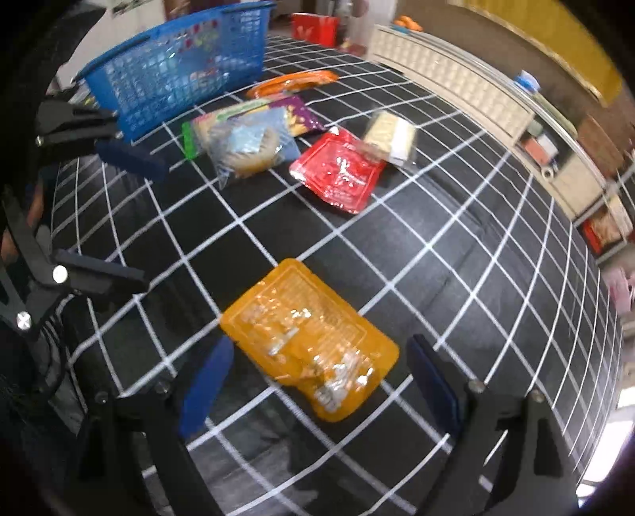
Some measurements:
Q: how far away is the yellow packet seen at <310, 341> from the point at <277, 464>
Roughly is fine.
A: 7 centimeters
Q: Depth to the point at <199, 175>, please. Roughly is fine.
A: 17 centimeters
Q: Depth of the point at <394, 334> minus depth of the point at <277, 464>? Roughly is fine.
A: 4 centimeters
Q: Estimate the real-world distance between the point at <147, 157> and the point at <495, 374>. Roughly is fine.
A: 27 centimeters
